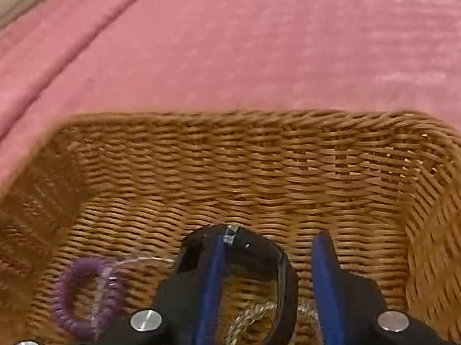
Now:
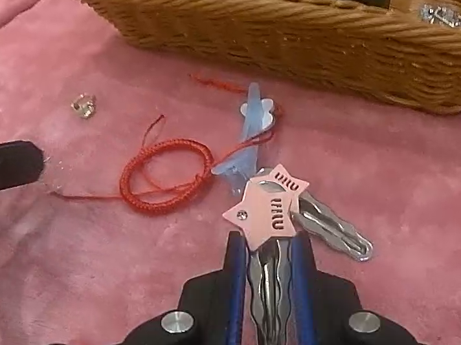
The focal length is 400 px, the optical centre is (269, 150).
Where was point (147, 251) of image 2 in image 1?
out of view
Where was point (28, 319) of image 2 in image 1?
out of view
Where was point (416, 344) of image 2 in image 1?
on the gripper
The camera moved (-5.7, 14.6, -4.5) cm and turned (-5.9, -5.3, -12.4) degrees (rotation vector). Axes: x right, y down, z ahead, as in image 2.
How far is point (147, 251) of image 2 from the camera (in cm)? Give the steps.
In image 1: out of view, so can't triangulate
Estimated depth: about 15.2 cm
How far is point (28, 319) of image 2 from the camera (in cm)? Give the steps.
In image 1: out of view, so can't triangulate
Estimated depth: about 13.0 cm
